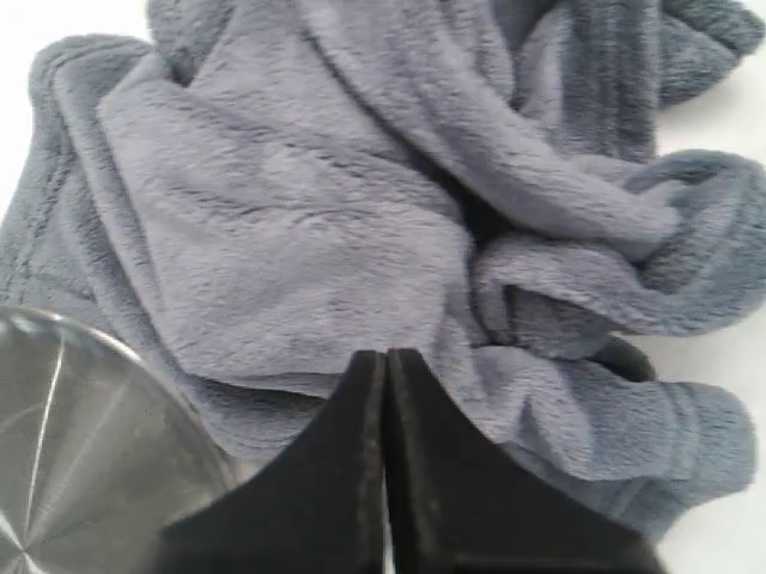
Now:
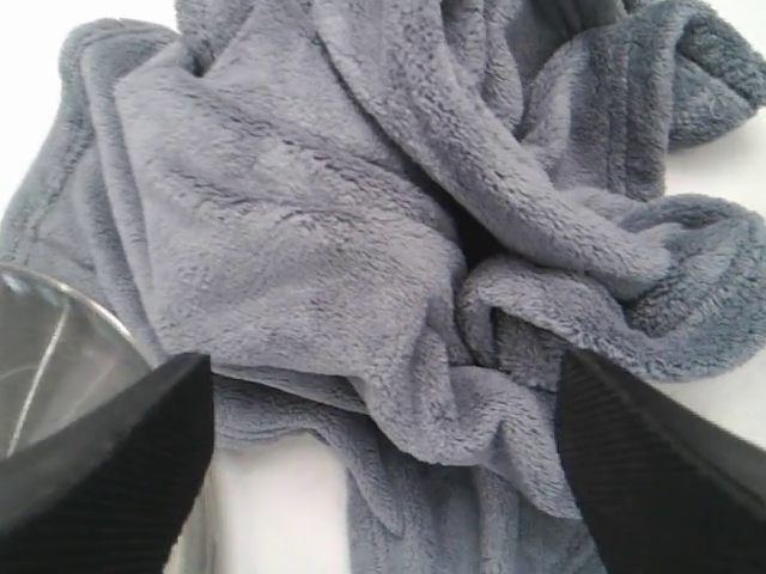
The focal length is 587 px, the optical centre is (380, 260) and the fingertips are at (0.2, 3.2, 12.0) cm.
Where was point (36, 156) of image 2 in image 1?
[16, 189]
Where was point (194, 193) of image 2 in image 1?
[200, 208]
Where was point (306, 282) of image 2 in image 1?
[323, 284]
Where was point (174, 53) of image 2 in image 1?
[153, 65]
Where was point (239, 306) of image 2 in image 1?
[257, 316]
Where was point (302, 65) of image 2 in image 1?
[294, 63]
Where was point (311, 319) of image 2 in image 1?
[331, 320]
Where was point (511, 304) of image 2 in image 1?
[528, 280]
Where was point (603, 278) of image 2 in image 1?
[616, 243]
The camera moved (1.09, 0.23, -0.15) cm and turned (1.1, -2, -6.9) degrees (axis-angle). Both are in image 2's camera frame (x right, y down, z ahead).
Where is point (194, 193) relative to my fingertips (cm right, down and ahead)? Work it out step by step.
In image 1: (200, 208)
Lens distortion: small
With the camera's turn undone = (200, 208) rotated by (-1.1, 2, 6.9) degrees = (229, 200)
Parallax in x = 229 - 194 = 35 px
Pixels from centre = 229 - 380 = -151 px
Depth = (focal length · move right - pixels from centre · move ahead) / parallax = (587 · 1.09 - (-151) · (-0.15)) / 35 = (639.83 - 22.65) / 35 = 617.18 / 35 = 17.6 cm
Right of the camera = (x - centre x) · depth / focal length = (194 - 380) · 17.6 / 587 = -5.6 cm
Down from the camera = (y - centre y) · depth / focal length = (193 - 260) · 17.6 / 587 = -2.0 cm
From the fingertips = (right, down, depth) - fingertips = (-5.6, -2.0, 17.6) - (0.2, 3.2, 12.0) = (-5.8, -5.2, 5.6) cm
Is that point where the fingertips would close? no
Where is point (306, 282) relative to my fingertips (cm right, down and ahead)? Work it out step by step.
In image 1: (323, 284)
Lens distortion: small
With the camera's turn undone = (323, 284) rotated by (-1.1, 2, 6.9) degrees = (340, 289)
Parallax in x = 340 - 306 = 34 px
Pixels from centre = 340 - 380 = -40 px
Depth = (focal length · move right - pixels from centre · move ahead) / parallax = (587 · 1.09 - (-40) · (-0.15)) / 34 = (639.83 - 6) / 34 = 633.83 / 34 = 18.6 cm
Right of the camera = (x - centre x) · depth / focal length = (306 - 380) · 18.6 / 587 = -2.3 cm
Down from the camera = (y - centre y) · depth / focal length = (282 - 260) · 18.6 / 587 = 0.7 cm
From the fingertips = (right, down, depth) - fingertips = (-2.3, 0.7, 18.6) - (0.2, 3.2, 12.0) = (-2.5, -2.5, 6.6) cm
Is that point where the fingertips would close? no
